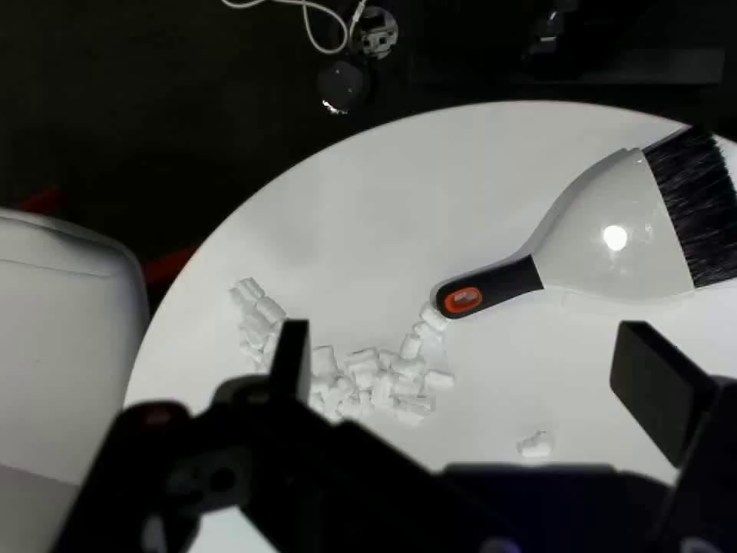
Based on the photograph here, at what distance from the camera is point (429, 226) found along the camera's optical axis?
0.556 meters

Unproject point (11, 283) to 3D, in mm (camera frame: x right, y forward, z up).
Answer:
(-605, 940, -12)

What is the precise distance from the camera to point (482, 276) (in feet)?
1.752

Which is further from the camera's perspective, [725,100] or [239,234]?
[725,100]

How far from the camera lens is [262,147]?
4.322 ft

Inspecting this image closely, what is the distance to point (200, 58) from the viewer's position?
131.3cm

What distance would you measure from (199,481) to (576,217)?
1.455 feet

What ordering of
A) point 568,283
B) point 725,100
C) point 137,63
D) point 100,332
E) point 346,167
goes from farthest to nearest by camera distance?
point 137,63 → point 725,100 → point 100,332 → point 346,167 → point 568,283

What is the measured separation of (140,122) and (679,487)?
4.821 ft

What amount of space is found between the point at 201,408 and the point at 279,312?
0.148 meters

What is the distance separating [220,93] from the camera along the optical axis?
1.317 meters

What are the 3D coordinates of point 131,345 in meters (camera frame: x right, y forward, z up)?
(-0.398, 0.935, -0.116)

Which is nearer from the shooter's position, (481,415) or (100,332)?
(481,415)

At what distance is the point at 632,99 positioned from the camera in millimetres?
1150

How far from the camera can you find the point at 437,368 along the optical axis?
0.578m

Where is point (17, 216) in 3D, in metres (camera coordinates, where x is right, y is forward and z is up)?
(-0.557, 0.879, 0.096)

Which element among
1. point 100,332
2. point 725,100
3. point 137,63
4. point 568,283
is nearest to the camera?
point 568,283

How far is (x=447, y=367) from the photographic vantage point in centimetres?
57.8

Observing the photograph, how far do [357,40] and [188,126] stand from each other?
0.450 meters

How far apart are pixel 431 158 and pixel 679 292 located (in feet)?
0.809

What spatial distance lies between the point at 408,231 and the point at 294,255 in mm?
120

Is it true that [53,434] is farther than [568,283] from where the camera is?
Yes

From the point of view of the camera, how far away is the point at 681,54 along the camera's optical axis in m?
1.085
